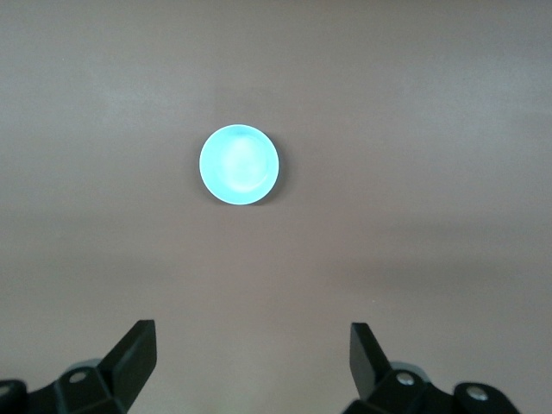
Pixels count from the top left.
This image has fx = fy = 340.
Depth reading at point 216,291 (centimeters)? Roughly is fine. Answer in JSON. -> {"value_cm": 59}
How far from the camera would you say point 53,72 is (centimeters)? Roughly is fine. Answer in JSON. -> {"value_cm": 53}
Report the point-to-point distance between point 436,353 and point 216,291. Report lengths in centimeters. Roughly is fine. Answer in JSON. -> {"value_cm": 41}
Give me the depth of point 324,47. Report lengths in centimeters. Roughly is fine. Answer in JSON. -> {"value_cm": 51}
